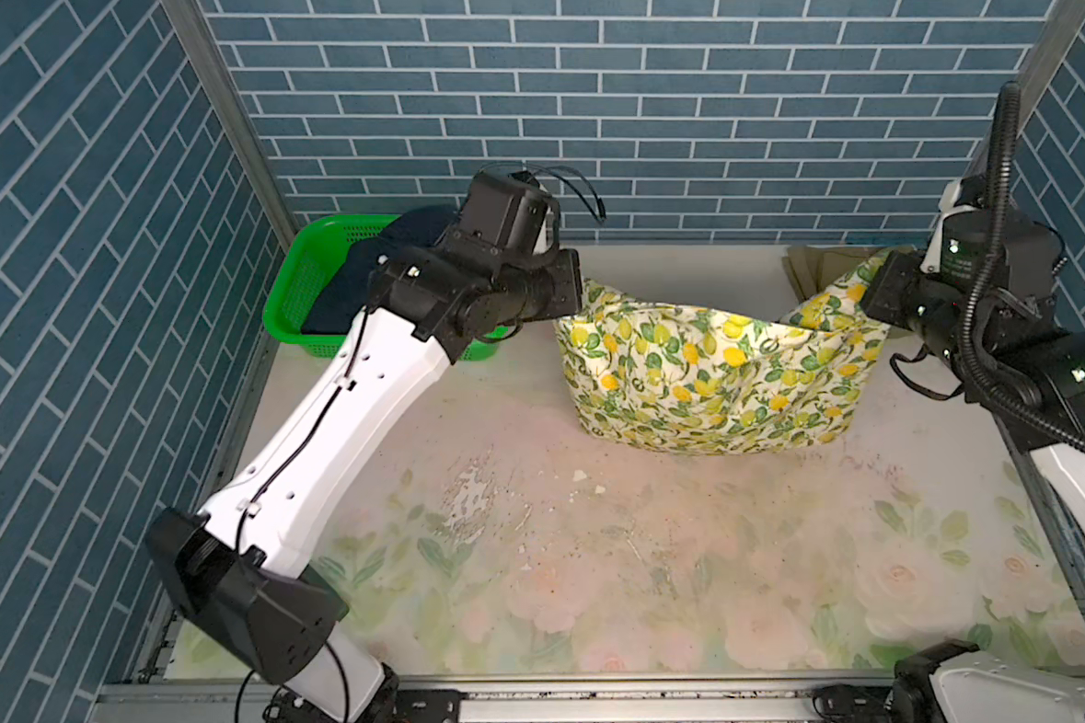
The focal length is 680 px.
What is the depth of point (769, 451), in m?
0.89
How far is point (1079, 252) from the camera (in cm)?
92.8
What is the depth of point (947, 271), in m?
0.50
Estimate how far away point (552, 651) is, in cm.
80.9
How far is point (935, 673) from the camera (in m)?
0.65
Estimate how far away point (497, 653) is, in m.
0.81
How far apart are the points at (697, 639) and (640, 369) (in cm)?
35.4
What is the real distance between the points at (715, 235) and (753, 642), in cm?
70.5
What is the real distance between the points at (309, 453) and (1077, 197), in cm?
101.7
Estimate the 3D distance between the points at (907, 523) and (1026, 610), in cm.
15.9
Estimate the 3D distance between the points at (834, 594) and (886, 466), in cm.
20.9
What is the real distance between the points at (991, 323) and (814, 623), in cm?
52.2
